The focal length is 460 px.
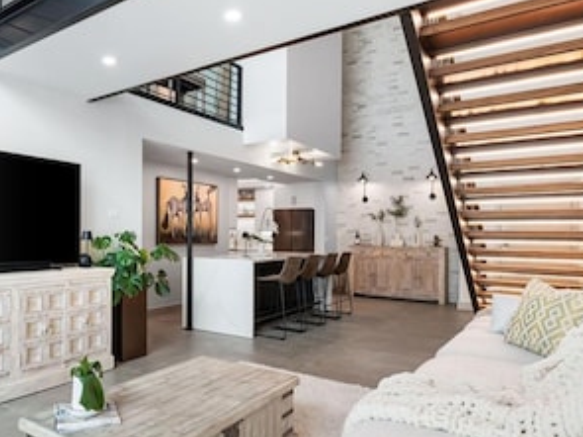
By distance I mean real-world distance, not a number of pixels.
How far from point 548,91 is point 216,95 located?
14.3 ft

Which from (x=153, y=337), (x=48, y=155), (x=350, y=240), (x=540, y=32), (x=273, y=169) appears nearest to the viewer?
(x=540, y=32)

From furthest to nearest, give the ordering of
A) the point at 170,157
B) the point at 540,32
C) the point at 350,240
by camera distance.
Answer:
the point at 350,240, the point at 170,157, the point at 540,32

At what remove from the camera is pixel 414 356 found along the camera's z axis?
474cm

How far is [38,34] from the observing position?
2877 millimetres

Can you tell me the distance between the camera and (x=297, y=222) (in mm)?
9655

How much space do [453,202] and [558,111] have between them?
3.15 ft

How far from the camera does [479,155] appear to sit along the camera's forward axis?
3.93 metres

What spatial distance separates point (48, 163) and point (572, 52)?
3790 mm

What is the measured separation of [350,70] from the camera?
9519mm

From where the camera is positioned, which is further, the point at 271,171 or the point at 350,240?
the point at 350,240

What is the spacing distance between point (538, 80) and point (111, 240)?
3652 mm

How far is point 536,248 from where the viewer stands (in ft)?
14.8

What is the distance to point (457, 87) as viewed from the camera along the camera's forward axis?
357 centimetres

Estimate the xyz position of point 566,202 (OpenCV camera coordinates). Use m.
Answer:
(2.05, -0.11, 4.11)

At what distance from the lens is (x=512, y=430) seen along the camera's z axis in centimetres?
165

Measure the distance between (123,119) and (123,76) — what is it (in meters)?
1.08

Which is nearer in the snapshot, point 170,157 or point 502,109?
point 502,109

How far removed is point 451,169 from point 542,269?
1.46 meters

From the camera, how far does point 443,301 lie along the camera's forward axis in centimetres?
850

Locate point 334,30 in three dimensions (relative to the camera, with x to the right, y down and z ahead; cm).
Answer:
(23, -122, 316)

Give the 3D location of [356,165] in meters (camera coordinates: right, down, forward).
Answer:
(1.11, -1.02, 9.43)
